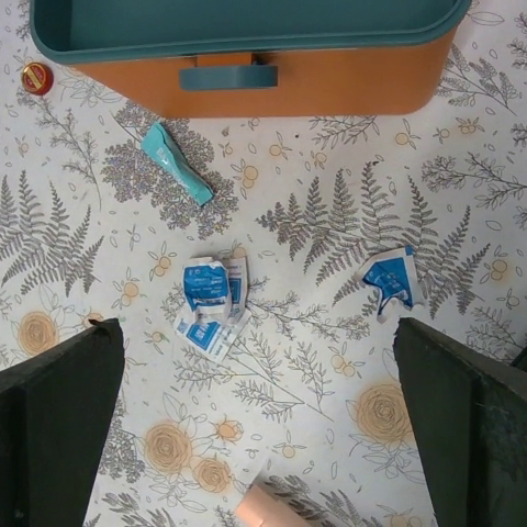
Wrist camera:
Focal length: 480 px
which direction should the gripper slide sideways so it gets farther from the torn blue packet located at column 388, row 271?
left

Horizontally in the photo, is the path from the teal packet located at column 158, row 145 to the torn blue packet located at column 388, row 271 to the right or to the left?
right

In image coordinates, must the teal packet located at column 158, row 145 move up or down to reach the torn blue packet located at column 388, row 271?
down

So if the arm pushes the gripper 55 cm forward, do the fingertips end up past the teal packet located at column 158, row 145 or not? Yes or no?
yes

